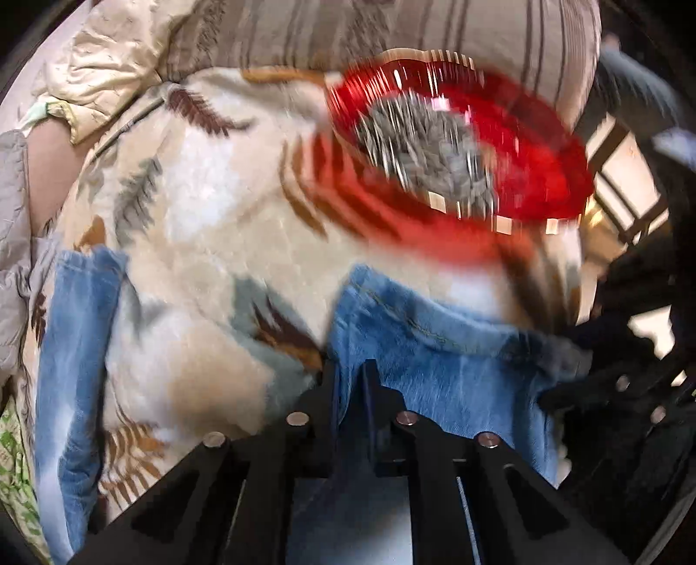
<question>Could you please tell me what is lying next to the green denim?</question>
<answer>The denim is blue, not green; it lies on leaf-patterned fabric.</answer>
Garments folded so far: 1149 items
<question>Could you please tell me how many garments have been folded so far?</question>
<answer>1149 items</answer>
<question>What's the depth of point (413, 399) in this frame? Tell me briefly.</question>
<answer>About 124 mm from the camera.</answer>
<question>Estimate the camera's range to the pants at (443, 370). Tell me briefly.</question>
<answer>Roughly 128 mm from the viewpoint.</answer>
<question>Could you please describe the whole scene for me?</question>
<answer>A black gripper is reaching over a bed or similar soft surface covered in beige fabric with a leaf pattern, where blue denim is lying. A shiny red, translucent dish holding something silvery-grey appears near the top, blurred by motion, with a striped cushion behind it. Other dark shapes are at the right edge.</answer>
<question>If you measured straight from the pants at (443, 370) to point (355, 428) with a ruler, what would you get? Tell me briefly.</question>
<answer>Roughly 54 mm in a straight line.</answer>
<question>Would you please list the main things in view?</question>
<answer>Denim, leaf-patterned fabric, red dish, striped cushion, black gripper</answer>
